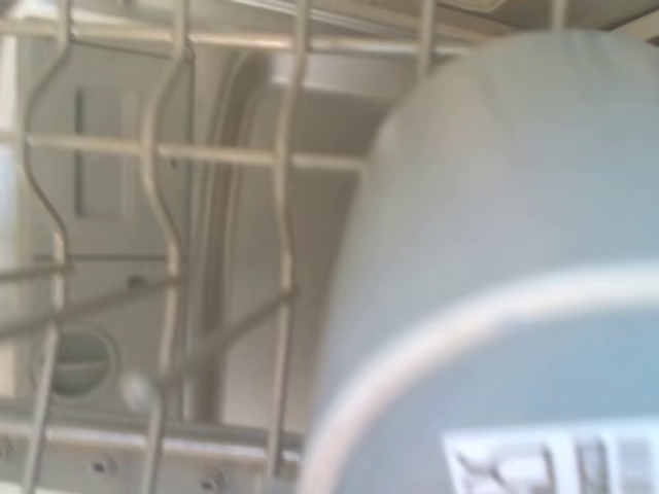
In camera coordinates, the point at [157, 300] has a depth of 31.0 centimetres.
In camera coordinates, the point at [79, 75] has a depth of 29.1 centimetres.
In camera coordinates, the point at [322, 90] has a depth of 35.9 centimetres.
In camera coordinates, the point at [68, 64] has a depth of 29.0 centimetres.
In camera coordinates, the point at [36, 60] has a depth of 28.6 centimetres.
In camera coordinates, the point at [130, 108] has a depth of 29.9 centimetres.
